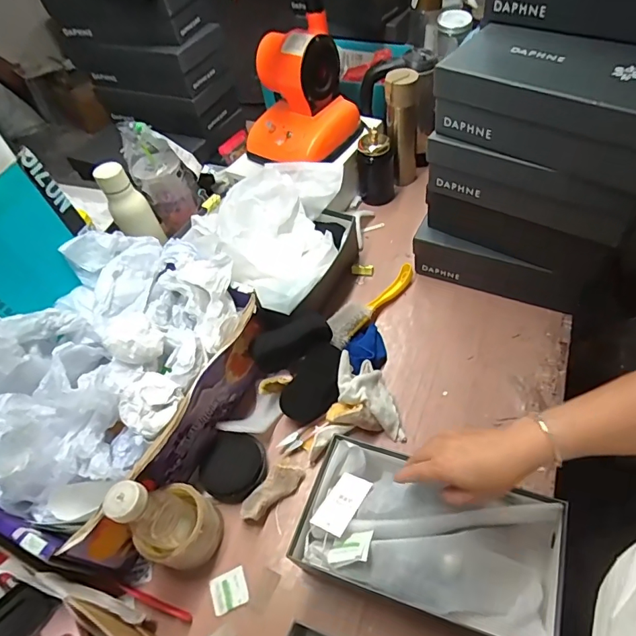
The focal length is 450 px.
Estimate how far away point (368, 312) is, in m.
0.787
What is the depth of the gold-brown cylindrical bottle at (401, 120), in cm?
96.2
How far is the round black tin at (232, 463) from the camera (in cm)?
64.2
